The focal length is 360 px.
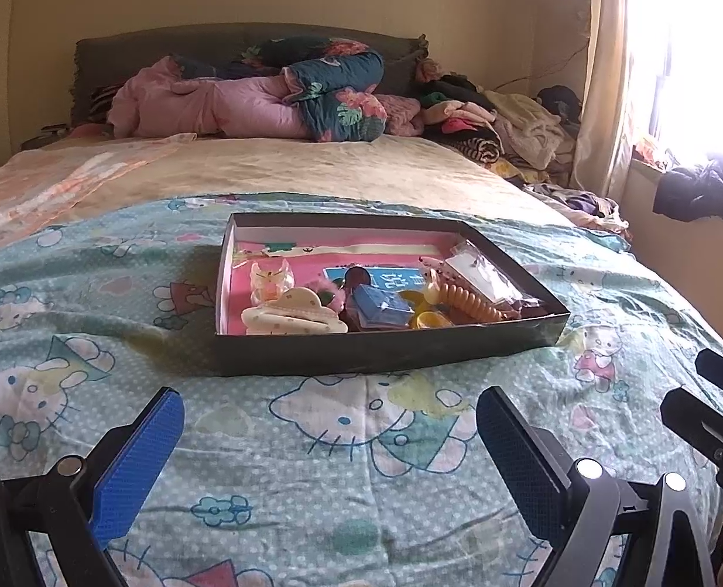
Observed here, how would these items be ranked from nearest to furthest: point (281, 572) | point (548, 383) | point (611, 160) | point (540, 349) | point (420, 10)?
point (281, 572)
point (548, 383)
point (540, 349)
point (611, 160)
point (420, 10)

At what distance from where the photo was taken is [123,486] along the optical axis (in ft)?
0.206

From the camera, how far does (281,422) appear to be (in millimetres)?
200

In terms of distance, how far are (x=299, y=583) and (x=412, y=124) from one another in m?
1.925

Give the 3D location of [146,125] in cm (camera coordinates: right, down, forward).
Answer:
(-84.1, -67.8, 113.8)

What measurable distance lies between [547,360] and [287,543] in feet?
0.816

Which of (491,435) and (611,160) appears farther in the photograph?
(611,160)

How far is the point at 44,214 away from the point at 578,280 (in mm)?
863

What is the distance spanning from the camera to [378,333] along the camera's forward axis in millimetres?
235

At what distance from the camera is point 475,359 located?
10.88 inches

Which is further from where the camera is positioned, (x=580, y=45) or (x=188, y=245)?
(x=580, y=45)

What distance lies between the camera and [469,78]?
2.125 meters

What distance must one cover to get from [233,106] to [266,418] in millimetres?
1205

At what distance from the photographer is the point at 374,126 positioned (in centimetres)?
125.6

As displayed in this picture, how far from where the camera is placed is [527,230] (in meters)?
0.612

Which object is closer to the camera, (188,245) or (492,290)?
(492,290)

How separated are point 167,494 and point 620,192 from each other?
2.230 m

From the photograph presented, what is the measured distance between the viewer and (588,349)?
0.996 feet

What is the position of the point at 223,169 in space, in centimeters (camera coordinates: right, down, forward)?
(-29.4, -27.0, 70.5)

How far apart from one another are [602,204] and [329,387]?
1.723 meters

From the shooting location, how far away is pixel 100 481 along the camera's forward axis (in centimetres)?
5.5

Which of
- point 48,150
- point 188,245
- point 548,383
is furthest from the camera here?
point 48,150

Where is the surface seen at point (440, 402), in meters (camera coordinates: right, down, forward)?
(0.055, 0.074, 0.234)
